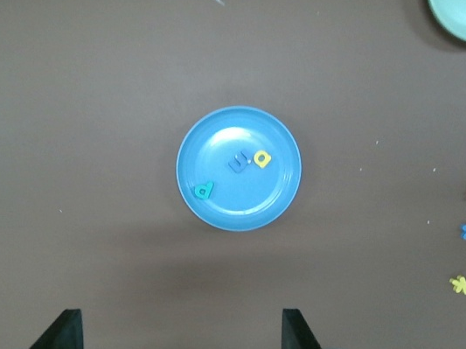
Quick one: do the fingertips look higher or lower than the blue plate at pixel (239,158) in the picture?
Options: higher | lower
lower
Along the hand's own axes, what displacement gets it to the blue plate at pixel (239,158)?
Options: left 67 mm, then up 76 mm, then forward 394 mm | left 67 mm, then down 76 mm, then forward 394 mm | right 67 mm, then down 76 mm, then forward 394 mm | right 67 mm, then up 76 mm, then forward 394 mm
right 67 mm, then up 76 mm, then forward 394 mm
